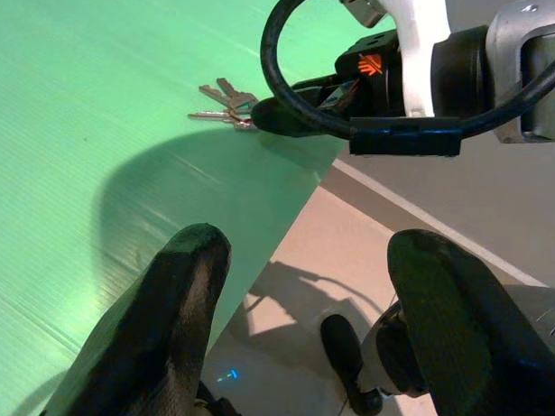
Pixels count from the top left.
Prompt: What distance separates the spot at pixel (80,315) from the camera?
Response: 19.1 centimetres or so.

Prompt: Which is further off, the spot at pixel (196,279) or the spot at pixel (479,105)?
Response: The spot at pixel (479,105) is farther.

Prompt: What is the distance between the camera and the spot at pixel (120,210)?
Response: It's roughly 22.2 centimetres from the lens.

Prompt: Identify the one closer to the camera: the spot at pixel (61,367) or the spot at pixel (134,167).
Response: The spot at pixel (61,367).

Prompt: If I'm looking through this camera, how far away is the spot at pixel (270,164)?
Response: Depth: 25.4 centimetres.

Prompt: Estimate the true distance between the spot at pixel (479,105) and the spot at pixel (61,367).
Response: roughly 22.6 centimetres

